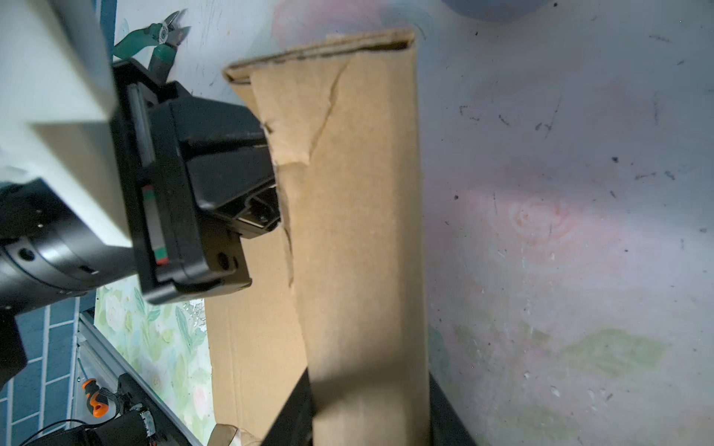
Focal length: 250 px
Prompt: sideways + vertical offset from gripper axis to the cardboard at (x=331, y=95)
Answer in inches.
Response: The gripper should go 0.3 inches left and 3.5 inches up.

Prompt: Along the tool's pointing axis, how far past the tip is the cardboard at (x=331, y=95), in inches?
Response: Around 0.3 inches forward.

